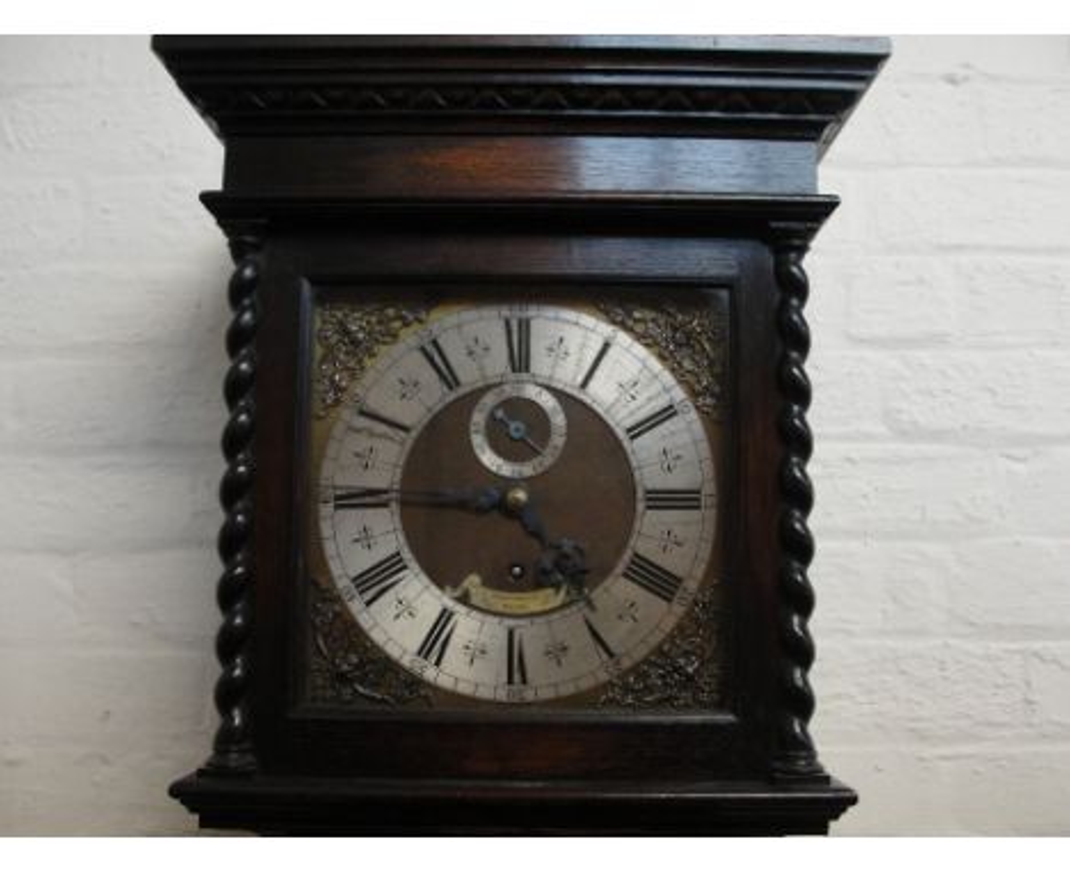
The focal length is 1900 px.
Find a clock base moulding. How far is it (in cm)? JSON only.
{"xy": [508, 808], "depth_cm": 120.1}
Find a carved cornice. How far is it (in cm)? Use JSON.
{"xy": [524, 85], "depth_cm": 124.3}
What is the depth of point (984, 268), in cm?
147.6
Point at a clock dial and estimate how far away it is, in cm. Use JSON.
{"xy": [515, 504], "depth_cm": 124.2}
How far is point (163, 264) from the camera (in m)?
1.478
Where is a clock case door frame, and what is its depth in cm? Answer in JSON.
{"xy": [513, 726], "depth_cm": 122.2}
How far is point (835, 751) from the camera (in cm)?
141.7
